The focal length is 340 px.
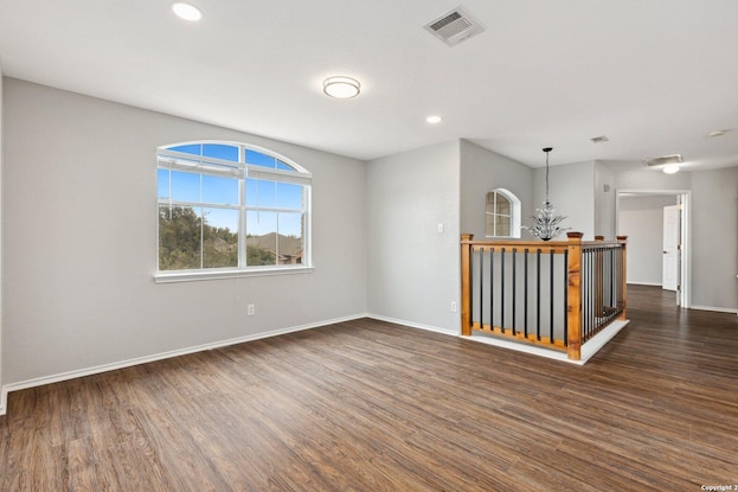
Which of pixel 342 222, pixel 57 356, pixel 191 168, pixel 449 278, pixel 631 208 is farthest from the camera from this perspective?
pixel 631 208

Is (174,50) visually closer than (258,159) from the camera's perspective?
Yes

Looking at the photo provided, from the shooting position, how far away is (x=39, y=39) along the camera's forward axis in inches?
91.4

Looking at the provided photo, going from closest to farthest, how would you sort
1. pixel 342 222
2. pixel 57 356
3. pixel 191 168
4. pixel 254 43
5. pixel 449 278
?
pixel 254 43 → pixel 57 356 → pixel 191 168 → pixel 449 278 → pixel 342 222

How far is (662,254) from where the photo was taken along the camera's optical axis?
28.8 feet

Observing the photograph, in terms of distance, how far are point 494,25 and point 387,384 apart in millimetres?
2755

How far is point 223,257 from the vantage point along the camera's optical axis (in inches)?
166

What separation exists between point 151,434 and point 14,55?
9.39 feet

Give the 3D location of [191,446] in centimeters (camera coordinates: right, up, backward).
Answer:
(-107, -121, -208)

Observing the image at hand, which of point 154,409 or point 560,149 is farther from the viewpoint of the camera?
point 560,149

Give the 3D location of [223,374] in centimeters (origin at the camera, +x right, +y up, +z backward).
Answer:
(-136, -119, -321)

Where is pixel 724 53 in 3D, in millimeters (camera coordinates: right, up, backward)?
(2502, 1350, -2392)

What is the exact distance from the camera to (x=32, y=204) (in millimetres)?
2948

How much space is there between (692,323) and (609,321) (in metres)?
1.61

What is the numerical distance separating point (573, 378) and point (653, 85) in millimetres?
2622

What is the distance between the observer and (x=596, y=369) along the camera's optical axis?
3.26m

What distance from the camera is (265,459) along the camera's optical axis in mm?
1951

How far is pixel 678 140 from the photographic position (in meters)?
4.48

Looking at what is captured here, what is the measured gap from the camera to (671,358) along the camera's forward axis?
354cm

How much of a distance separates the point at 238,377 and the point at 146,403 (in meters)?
0.71

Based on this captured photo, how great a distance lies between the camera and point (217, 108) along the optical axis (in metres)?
3.47

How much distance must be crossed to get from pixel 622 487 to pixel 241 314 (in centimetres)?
383

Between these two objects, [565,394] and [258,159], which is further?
[258,159]
